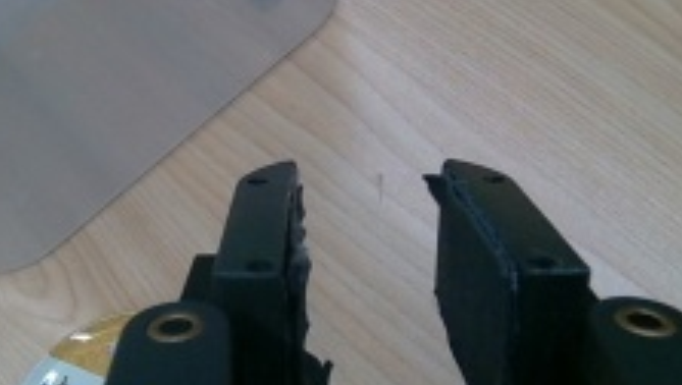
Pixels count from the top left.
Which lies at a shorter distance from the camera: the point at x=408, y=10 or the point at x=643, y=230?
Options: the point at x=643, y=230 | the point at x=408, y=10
the point at x=643, y=230
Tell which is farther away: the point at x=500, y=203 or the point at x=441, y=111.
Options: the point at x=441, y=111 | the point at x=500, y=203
the point at x=441, y=111
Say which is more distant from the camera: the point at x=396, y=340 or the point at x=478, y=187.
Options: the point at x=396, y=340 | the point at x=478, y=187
the point at x=396, y=340
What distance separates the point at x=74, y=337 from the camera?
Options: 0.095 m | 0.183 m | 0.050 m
0.183 m
